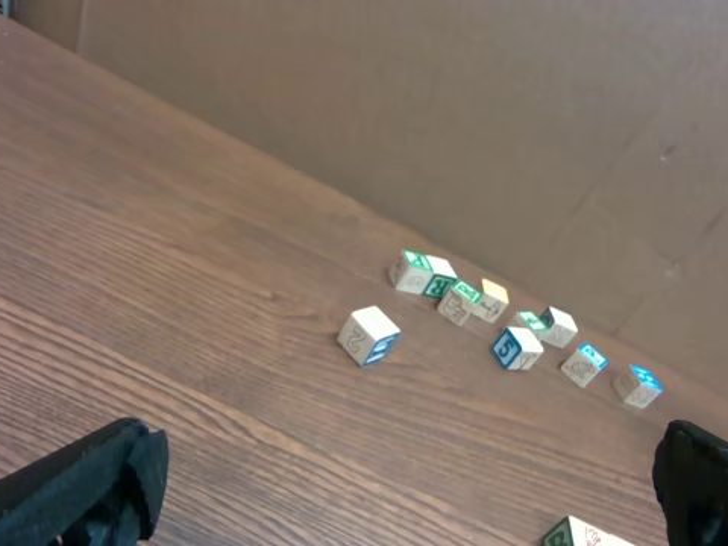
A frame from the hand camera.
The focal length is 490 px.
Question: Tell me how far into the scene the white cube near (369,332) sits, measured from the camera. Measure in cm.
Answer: 36.1 centimetres

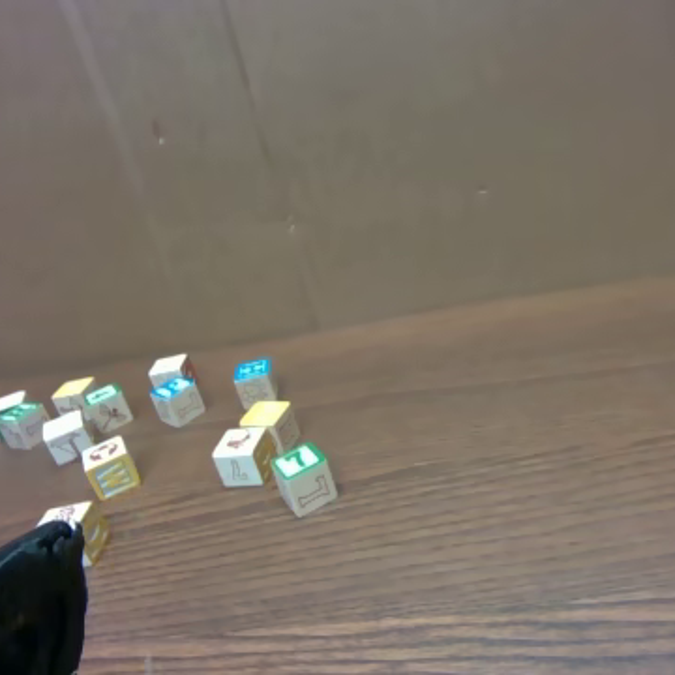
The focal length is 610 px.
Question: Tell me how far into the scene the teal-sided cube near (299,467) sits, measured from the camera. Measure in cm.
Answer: 38.3 centimetres

